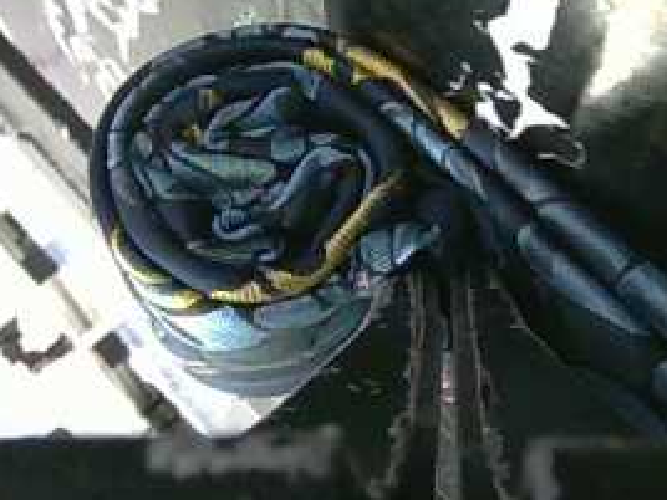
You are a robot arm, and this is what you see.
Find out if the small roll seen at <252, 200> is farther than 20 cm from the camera No
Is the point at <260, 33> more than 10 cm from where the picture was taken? Yes
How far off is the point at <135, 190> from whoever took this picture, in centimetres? 13.4 cm
